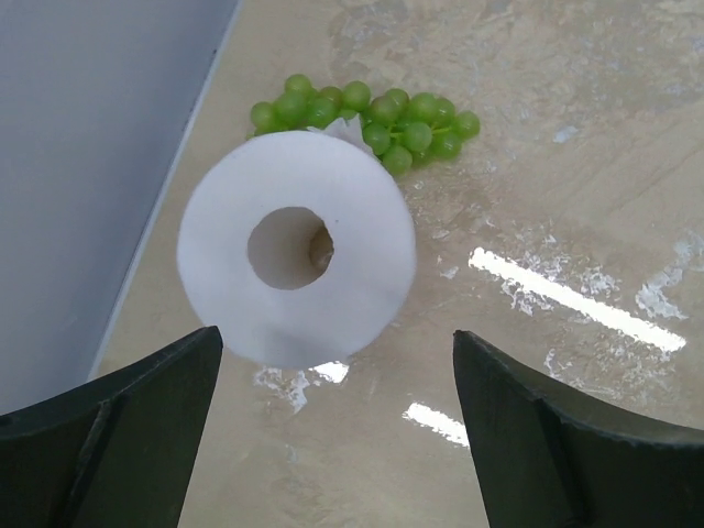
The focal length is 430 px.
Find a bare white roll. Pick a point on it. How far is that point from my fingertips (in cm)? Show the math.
Where the fingertips would meet: at (335, 338), depth: about 14.8 cm
Bare white roll: at (255, 213), depth: about 19.3 cm
Forward = object depth - fingertip depth = 19.3 - 14.8 = 4.5 cm
Right of the fingertips: about -3.8 cm
Down from the fingertips: about -4.8 cm
Straight-line distance = sqrt(forward^2 + right^2 + down^2) = sqrt(4.5^2 + (-3.8)^2 + (-4.8)^2) = 7.6 cm
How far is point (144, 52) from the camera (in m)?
0.286
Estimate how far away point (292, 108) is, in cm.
25.6
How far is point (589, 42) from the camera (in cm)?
27.7
